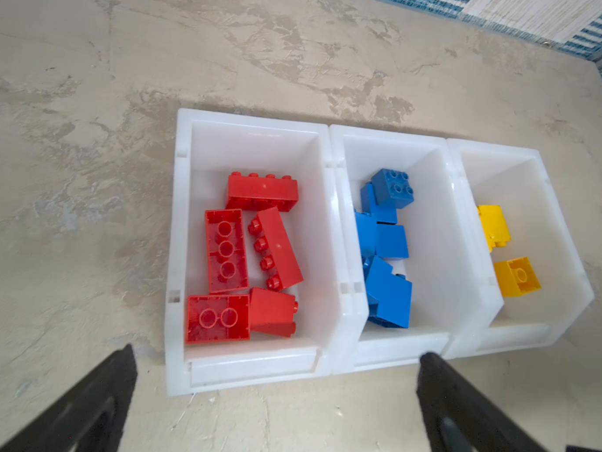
To touch the yellow lego located at (518,281) and then the red lego located at (255,193), should the gripper travel to the right or left?
a: right b: left
b
If the yellow lego located at (518,281) started tipping sideways toward the red lego located at (255,193), which side of the yellow lego located at (518,281), right or left as the camera sees it, would need a brace?
a: left b: right
a
If the robot collected items in top-down order as shown in the photo, which of the yellow lego located at (518,281) or the red lego located at (255,193) would be collected later?
a: the yellow lego b: the red lego
a
